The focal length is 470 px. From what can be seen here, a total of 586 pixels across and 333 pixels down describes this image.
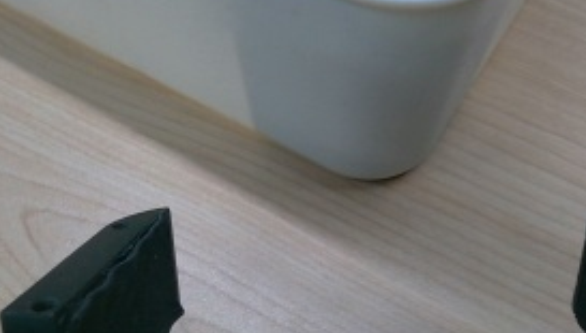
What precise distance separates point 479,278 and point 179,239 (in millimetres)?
96

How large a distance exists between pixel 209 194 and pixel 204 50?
0.153 feet

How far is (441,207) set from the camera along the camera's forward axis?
15.3 centimetres

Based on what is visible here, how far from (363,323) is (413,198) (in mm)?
47

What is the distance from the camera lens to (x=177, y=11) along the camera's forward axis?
14.3 cm

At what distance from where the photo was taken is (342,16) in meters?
0.103

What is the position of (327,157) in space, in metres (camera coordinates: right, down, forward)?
(0.012, -0.003, 0.153)

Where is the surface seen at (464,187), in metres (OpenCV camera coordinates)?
(0.060, 0.007, 0.157)

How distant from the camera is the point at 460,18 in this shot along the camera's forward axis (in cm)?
9.8

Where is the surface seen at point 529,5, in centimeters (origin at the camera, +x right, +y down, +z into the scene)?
(11.1, -7.6, 21.5)

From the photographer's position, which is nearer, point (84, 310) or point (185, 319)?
point (84, 310)

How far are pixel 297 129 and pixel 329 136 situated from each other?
0.013m

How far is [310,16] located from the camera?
0.109 metres

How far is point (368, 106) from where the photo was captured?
0.123 metres

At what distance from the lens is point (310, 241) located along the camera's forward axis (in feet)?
0.488

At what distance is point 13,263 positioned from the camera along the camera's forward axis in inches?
5.91

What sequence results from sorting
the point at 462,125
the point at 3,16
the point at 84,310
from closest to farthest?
the point at 84,310 → the point at 462,125 → the point at 3,16

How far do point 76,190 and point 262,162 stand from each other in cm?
6.4

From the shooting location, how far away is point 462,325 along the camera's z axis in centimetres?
12.9

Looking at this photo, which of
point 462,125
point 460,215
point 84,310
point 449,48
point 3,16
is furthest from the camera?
point 3,16

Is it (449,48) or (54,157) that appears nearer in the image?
(449,48)

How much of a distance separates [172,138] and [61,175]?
0.129 feet
